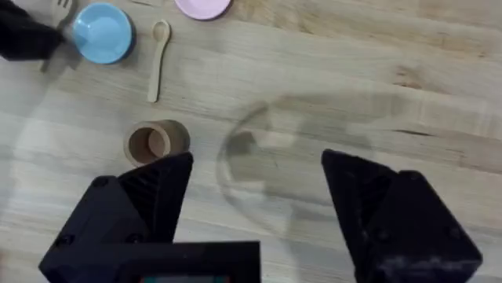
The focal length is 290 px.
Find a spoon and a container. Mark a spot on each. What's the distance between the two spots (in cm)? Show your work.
Spoon: pixel (157, 59), depth ≈ 38.8 cm
Container: pixel (155, 142), depth ≈ 37.9 cm
Gap across the image ≈ 11.2 cm
Depth gap = 38.8 - 37.9 = 0.9 cm
Distance = sqrt(gap across the image^2 + depth gap^2) = sqrt(11.2^2 + 0.9^2) = 11.2 cm
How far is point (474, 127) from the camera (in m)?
0.38
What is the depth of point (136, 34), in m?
0.39
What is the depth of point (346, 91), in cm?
38.4
